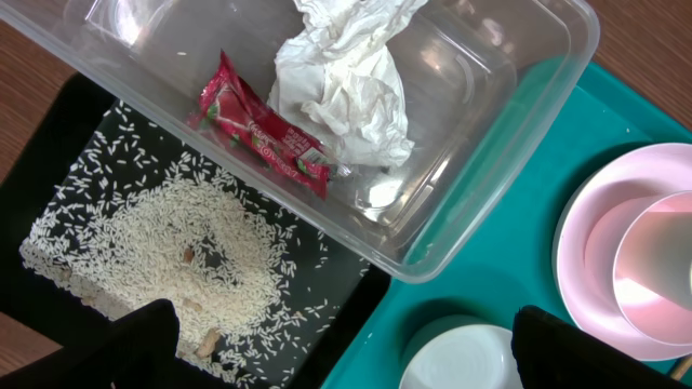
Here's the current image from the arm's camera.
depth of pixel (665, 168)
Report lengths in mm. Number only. 299
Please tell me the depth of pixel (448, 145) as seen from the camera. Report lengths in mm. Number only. 293
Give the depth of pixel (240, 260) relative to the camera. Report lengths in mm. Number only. 293
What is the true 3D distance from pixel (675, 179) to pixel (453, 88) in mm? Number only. 213
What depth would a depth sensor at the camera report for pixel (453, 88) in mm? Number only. 289
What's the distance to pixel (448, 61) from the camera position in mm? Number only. 286
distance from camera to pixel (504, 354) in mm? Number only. 307
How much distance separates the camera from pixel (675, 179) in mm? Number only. 304
